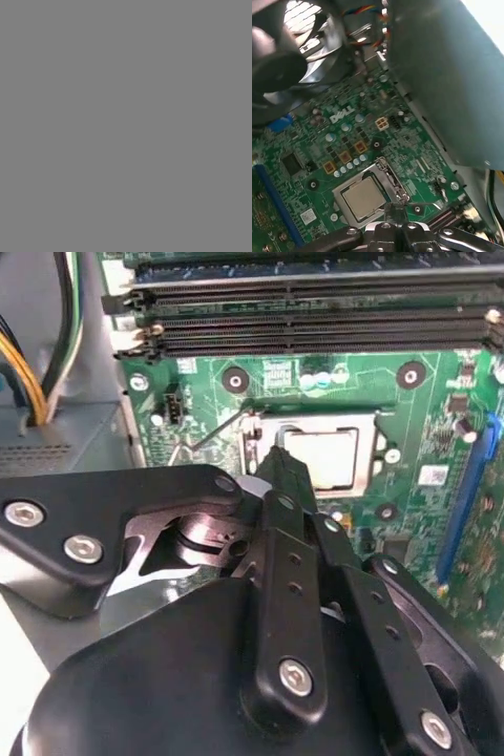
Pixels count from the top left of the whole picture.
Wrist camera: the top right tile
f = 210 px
Query: What's the distance from my viewpoint to the grey metal case wall seen at x=461, y=89 (m)? Number only.
Result: 0.119
Query: How far away from the viewer does the cpu seen at x=363, y=198 sit (m)? Number only.
Result: 0.199
Query: From where this photo was taken, how far away is the case fan seen at x=294, y=58 (m)? Number only.
Result: 0.119
Query: How far would I have to move to get from the green motherboard seen at x=320, y=142 to the case fan seen at x=294, y=58 in a straight line (m)? Number only.
Result: 0.112
